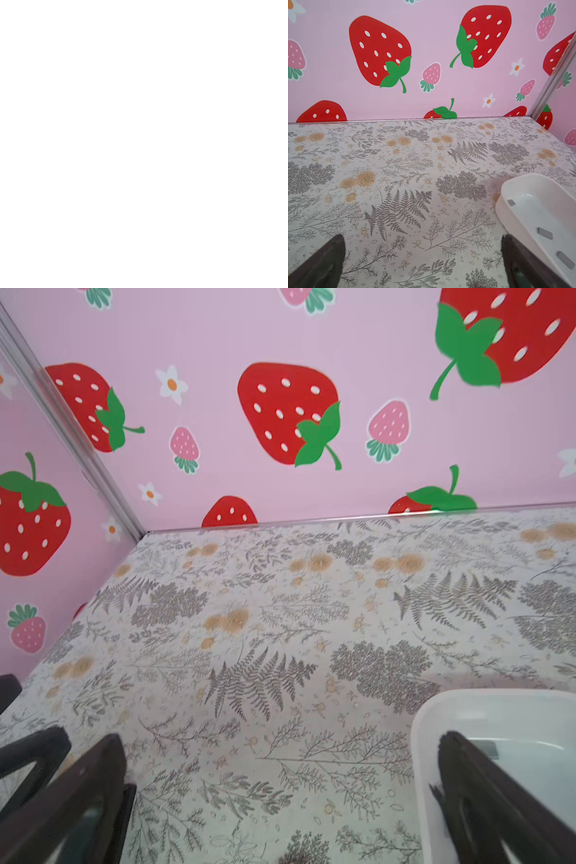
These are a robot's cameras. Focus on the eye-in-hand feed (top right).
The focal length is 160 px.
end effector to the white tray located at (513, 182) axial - 23.5 centimeters.
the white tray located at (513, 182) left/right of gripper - Right.
